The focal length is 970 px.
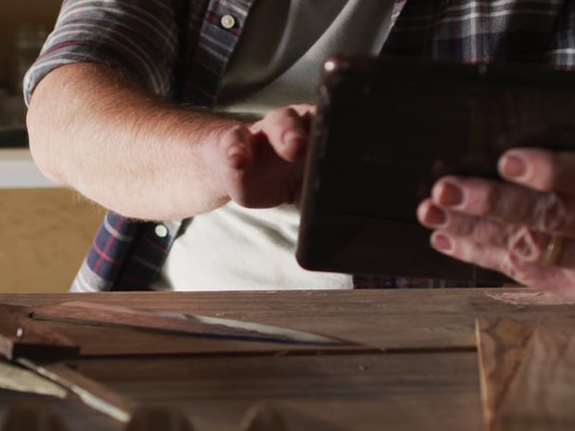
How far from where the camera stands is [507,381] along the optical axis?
0.57 m

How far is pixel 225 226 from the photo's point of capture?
3.93 ft

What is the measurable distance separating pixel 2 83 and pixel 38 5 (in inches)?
8.0

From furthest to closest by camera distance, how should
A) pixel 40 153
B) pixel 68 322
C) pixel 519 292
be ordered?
pixel 40 153, pixel 519 292, pixel 68 322

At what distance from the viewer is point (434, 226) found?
2.14 feet

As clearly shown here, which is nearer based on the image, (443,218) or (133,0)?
(443,218)

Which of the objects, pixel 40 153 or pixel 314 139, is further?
pixel 40 153

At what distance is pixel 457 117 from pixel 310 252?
143 millimetres

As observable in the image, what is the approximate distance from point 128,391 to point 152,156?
403 millimetres

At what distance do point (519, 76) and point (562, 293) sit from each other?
0.83 ft

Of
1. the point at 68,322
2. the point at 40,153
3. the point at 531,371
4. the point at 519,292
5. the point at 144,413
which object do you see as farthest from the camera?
the point at 40,153

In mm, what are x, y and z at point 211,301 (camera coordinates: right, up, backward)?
(-59, -67, -752)

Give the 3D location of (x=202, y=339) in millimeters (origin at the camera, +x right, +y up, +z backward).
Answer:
(-58, -85, -660)

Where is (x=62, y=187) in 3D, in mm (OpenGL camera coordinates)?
(-434, 55, -1854)

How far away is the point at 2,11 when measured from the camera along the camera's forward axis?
2.25m

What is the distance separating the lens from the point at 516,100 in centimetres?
58

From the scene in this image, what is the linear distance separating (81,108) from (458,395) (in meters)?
0.61

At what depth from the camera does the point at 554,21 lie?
116cm

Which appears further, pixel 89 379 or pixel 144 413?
pixel 89 379

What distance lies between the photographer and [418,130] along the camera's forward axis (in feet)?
1.97

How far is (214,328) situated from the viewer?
68 centimetres

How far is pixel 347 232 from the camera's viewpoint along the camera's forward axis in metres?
0.65

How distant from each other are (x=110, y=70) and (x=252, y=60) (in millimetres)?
200
